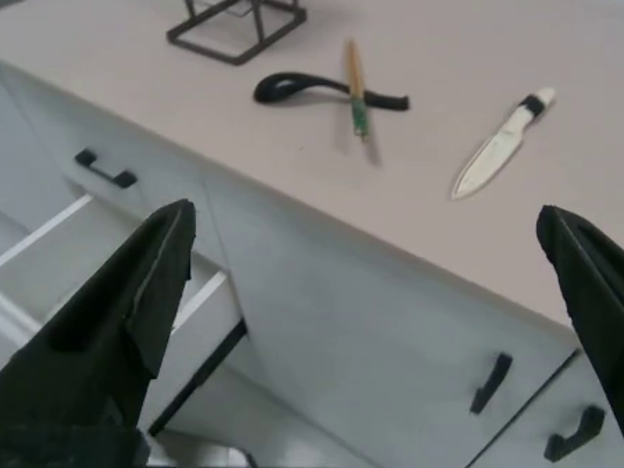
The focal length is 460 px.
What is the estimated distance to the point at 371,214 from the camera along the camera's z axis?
419mm

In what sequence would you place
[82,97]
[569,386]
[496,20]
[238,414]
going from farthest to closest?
[238,414] > [496,20] > [82,97] > [569,386]

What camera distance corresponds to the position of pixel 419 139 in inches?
19.66

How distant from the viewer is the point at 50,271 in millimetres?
811

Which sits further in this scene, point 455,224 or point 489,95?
point 489,95

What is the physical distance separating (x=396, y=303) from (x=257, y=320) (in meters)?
0.341

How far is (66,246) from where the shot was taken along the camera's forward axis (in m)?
0.816

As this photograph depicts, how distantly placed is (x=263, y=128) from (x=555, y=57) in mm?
446

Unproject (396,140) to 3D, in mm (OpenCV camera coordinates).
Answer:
(93, -103, 495)

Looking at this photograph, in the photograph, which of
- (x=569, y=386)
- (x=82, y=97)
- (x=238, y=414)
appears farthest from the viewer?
(x=238, y=414)

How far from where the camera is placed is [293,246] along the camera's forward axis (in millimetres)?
510

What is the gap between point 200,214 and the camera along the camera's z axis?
0.592m

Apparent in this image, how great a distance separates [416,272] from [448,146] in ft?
0.540

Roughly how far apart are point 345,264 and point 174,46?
379 mm

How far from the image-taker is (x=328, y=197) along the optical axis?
0.431 meters

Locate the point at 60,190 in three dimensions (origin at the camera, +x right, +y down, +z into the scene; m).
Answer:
(-0.477, -0.083, 0.887)

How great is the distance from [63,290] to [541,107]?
2.724 feet

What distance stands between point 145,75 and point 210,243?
231mm

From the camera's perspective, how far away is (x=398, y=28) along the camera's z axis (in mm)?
679

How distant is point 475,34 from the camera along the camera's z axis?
679mm

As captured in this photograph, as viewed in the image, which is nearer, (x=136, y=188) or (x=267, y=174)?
(x=267, y=174)

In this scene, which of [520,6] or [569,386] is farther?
[520,6]

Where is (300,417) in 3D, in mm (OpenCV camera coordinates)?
(-24, 421, 1051)
